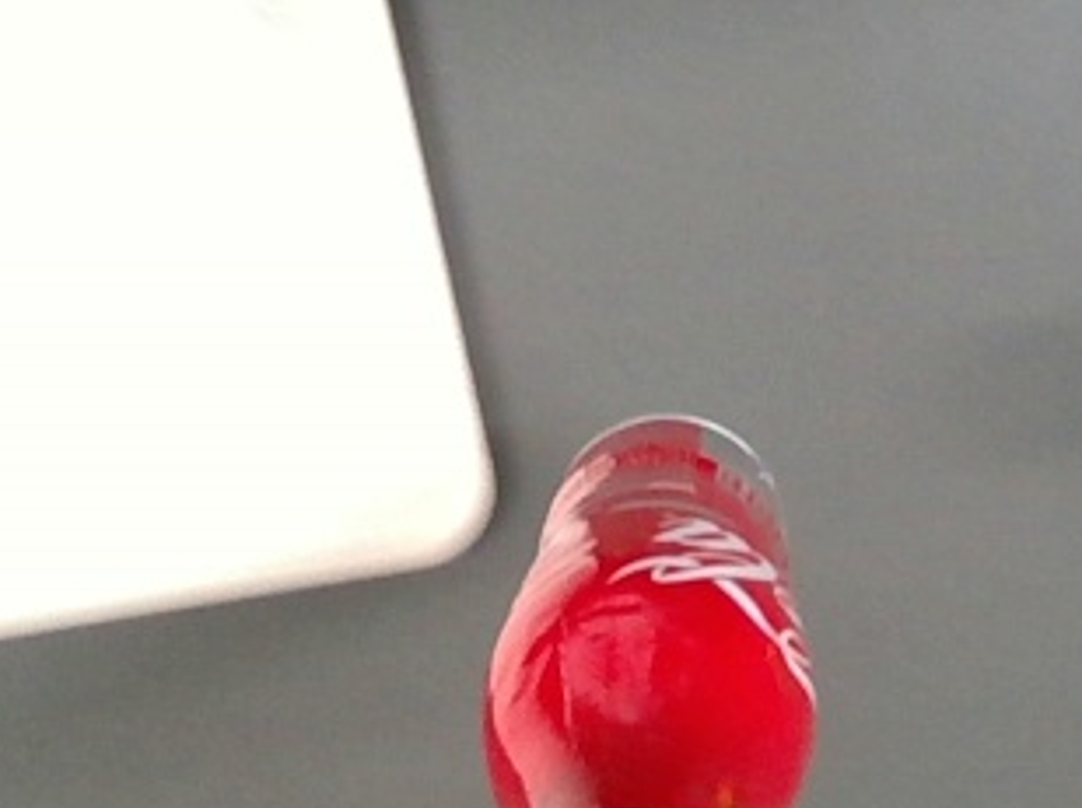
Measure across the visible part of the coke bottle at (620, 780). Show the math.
Physical span: about 4.3 cm
Edges: (491, 780), (800, 780)
Apparent span = 800 - 491 = 309 px
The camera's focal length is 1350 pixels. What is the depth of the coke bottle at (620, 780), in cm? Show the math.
Depth = focal length * physical span / apparent span = 1350 * 4.3 / 309 = 18.8 cm
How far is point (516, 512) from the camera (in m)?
0.518
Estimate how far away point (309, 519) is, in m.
0.512
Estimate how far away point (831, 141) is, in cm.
48.1
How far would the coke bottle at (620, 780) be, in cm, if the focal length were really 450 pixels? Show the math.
Depth = focal length * physical span / apparent span = 450 * 4.3 / 309 = 6.3 cm
